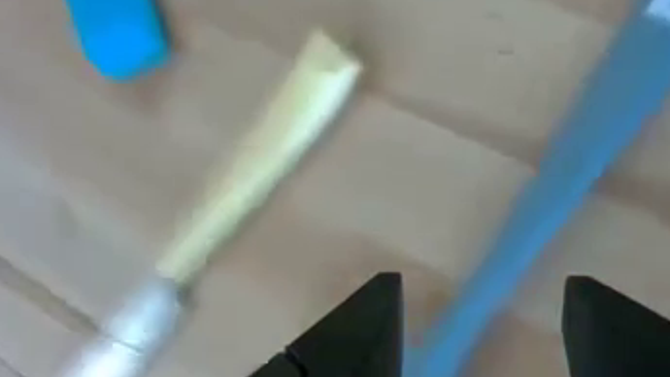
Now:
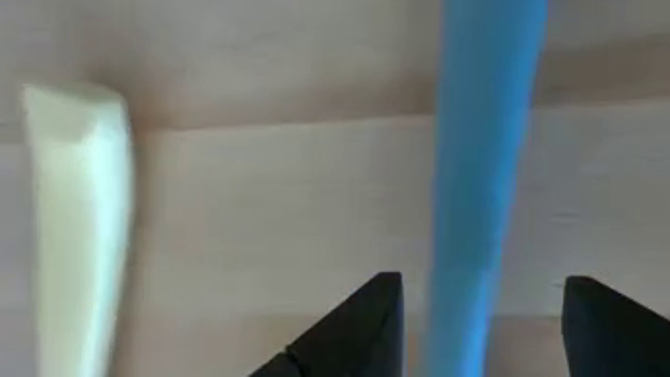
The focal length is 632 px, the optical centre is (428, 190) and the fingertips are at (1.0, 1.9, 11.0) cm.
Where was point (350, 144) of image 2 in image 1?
[478, 161]
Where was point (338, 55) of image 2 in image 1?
[499, 106]
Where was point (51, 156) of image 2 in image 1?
[308, 74]
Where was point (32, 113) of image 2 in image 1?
[311, 44]
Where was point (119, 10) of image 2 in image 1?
[389, 16]
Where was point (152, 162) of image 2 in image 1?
[352, 108]
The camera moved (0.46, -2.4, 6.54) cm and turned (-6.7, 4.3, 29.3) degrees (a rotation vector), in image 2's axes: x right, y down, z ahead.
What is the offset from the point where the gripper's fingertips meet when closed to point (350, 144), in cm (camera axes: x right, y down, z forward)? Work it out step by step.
Same point in image 1: (478, 161)
Lens distortion: small
Corrected for the turn = (478, 161) rotated by (6.7, -4.3, -29.3) degrees = (393, 80)
Disparity in y = 80 - 144 = -64 px
Pixels from centre = 80 - 190 = -110 px
Depth = (focal length * move down - pixels from centre * move ahead) / disparity = (632 * (-2.4) - (-110) * 6.54) / (-64) = (-1516.8 - (-719.4)) / (-64) = -797.4 / (-64) = 12.5 cm
Right of the camera = (x - centre x) * depth / focal length = (350 - 428) * 12.5 / 632 = -1.5 cm
Down from the camera = (y - centre y) * depth / focal length = (144 - 190) * 12.5 / 632 = -0.9 cm
From the fingertips = (right, down, depth) - fingertips = (-1.5, -0.9, 12.5) - (1.0, 1.9, 11.0) = (-2.5, -2.8, 1.5) cm
Between the fingers? no
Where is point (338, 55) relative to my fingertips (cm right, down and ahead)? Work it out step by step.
Same point in image 1: (499, 106)
Lens distortion: small
Corrected for the turn = (499, 106) rotated by (6.7, -4.3, -29.3) degrees = (384, 20)
Disparity in x = 384 - 338 = 46 px
Pixels from centre = 384 - 428 = -44 px
Depth = (focal length * move right - pixels from centre * move ahead) / disparity = (632 * 0.46 - (-44) * 6.54) / 46 = (290.72 - (-287.76)) / 46 = 578.48 / 46 = 12.6 cm
Right of the camera = (x - centre x) * depth / focal length = (338 - 428) * 12.6 / 632 = -1.8 cm
Down from the camera = (y - centre y) * depth / focal length = (55 - 190) * 12.6 / 632 = -2.7 cm
From the fingertips = (right, down, depth) - fingertips = (-1.8, -2.7, 12.6) - (1.0, 1.9, 11.0) = (-2.8, -4.6, 1.6) cm
Between the fingers? no
